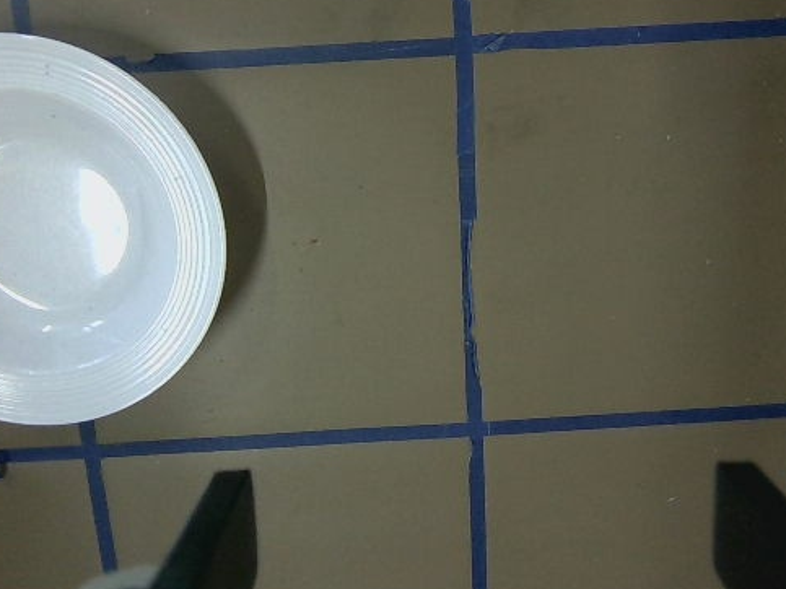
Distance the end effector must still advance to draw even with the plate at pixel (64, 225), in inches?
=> 11.2 in ahead.
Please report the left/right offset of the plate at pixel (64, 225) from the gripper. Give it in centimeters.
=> Just about 22.3 cm to the left.
